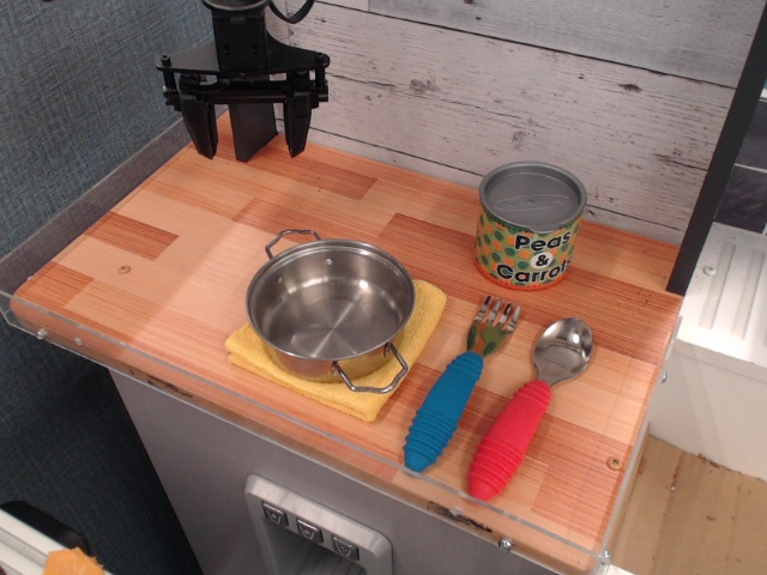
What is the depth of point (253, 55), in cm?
42.7
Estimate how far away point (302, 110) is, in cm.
45.6
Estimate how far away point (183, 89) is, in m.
0.44
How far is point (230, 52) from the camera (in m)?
0.42
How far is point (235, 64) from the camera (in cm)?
43.0
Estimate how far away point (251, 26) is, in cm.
41.3
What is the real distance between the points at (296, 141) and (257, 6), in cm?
9.7
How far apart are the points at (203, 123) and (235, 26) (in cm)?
6.9
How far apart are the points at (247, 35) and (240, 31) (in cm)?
0.4
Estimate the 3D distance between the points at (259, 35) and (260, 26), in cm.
0.5
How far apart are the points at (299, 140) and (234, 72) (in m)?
0.06
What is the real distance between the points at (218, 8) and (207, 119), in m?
0.08
